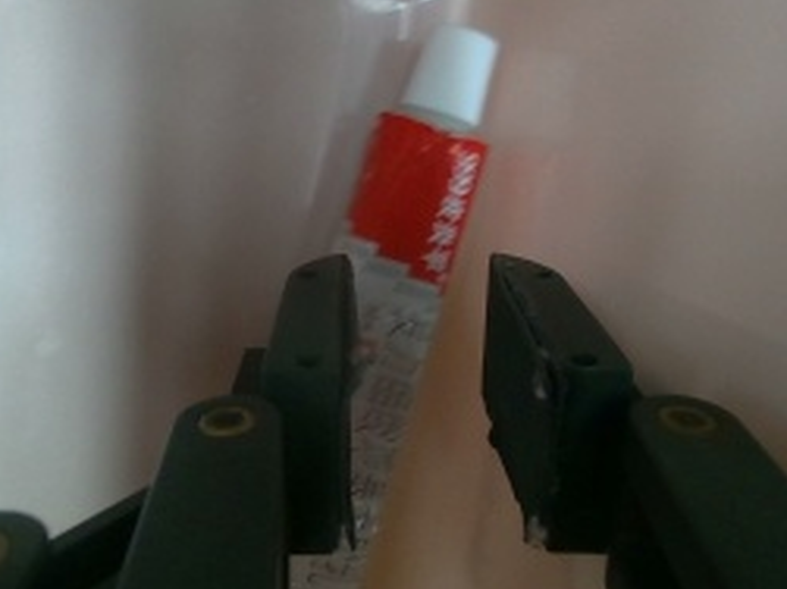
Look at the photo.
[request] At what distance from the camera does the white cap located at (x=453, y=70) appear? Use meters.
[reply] ~0.124 meters
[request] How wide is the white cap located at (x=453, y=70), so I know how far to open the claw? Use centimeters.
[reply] ~1.3 centimeters
